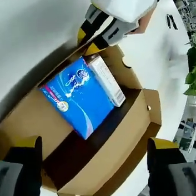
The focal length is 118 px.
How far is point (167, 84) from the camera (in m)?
0.532
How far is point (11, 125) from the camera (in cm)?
19.3
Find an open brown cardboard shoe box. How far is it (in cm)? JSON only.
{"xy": [126, 134], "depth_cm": 24.2}
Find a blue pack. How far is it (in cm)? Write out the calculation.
Pixel: (80, 96)
Edge pixels: (61, 115), (98, 82)
Apparent span = √((98 - 61)² + (115 - 82)²) = 50 px
Actual span ≈ 9.2 cm
Depth = focal length × actual span / apparent span = 118 × 9.2 / 50 = 21.7 cm
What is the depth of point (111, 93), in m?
0.237
